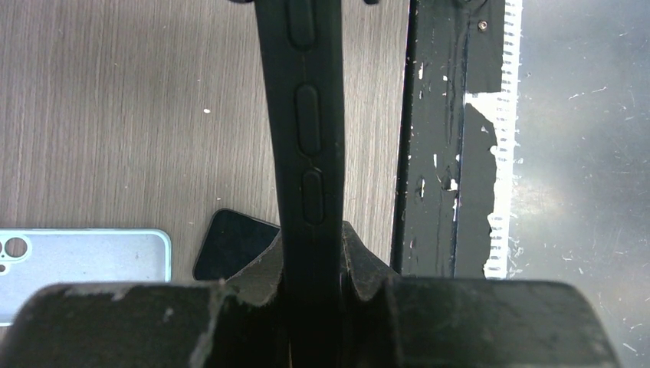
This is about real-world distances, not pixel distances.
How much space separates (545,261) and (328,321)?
15.66 inches

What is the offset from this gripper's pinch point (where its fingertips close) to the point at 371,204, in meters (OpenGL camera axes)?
(0.050, -0.001, -0.186)

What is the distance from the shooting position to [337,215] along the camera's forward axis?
0.062m

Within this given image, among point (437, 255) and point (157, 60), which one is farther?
point (437, 255)

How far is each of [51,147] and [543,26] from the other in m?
0.516

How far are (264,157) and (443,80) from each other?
207 millimetres

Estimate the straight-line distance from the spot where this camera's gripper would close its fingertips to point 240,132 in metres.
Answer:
0.188

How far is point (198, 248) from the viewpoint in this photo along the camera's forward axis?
0.980 feet

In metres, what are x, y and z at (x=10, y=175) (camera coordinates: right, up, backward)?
(-0.257, 0.008, -0.268)

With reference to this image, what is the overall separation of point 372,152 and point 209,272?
0.193 m

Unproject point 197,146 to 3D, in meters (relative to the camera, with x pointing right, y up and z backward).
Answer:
(-0.116, 0.034, -0.299)

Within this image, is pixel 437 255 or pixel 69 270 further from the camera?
pixel 437 255

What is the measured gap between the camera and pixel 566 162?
38.4 centimetres

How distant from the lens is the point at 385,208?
33.9cm

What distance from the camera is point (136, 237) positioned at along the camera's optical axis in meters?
0.285

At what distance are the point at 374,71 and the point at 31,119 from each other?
307mm

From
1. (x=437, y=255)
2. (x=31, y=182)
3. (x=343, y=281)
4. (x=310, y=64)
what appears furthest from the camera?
(x=437, y=255)

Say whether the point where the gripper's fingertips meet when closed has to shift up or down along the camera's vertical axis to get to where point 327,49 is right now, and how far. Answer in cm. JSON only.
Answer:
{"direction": "up", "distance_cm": 3.8}

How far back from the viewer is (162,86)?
293 millimetres

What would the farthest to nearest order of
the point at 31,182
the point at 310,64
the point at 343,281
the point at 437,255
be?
the point at 437,255, the point at 31,182, the point at 343,281, the point at 310,64

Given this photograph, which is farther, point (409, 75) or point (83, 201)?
point (409, 75)

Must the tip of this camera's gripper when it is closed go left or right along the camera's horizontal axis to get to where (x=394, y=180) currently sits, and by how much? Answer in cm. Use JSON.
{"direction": "right", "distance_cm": 7.5}

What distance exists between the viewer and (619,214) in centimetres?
40.1

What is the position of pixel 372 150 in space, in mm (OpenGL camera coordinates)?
(48, 35, -336)

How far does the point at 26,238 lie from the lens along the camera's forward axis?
267 millimetres

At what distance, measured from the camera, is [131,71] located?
28.8cm

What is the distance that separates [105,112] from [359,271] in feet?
0.959
